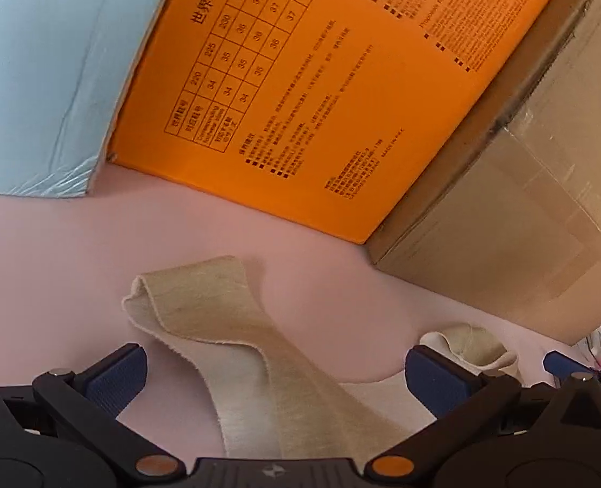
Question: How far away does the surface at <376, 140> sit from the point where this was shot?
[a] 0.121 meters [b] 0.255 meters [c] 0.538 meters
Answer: b

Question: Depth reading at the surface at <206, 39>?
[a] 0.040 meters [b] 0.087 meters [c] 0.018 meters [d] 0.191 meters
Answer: d

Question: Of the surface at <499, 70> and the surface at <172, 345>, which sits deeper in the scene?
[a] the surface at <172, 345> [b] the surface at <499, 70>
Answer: b

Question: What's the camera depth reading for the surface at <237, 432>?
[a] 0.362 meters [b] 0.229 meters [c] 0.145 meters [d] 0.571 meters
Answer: c

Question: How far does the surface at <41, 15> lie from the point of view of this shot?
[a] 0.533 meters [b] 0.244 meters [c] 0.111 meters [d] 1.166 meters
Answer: c

